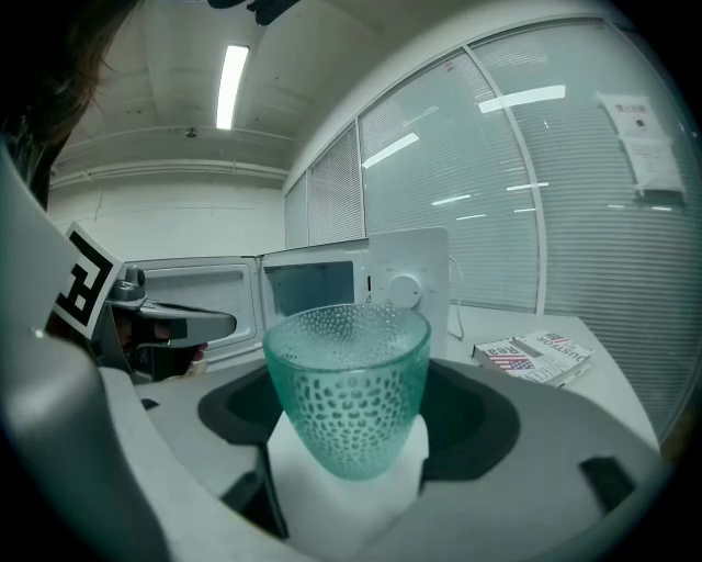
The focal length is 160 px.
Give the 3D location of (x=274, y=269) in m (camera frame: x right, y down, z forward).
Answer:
(-0.215, -0.027, 0.439)

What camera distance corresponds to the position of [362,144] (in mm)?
1185

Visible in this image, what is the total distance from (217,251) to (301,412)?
132.22 inches

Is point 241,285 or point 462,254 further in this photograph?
point 462,254

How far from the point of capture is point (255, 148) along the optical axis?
2351 mm

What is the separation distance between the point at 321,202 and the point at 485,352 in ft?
6.254

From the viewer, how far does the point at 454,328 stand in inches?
19.21

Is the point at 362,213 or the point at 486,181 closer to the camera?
the point at 486,181

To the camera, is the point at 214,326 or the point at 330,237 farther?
the point at 330,237

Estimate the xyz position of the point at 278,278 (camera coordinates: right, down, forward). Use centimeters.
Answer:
(-21.0, -0.2, 45.0)

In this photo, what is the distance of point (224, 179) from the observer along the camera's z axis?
2.358 metres

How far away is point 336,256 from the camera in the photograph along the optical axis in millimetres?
278

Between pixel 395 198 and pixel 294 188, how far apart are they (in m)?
2.032

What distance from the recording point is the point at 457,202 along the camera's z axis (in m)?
0.711

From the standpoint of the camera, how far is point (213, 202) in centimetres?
231.0

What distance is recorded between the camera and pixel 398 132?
902mm

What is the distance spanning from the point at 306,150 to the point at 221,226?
1950 mm
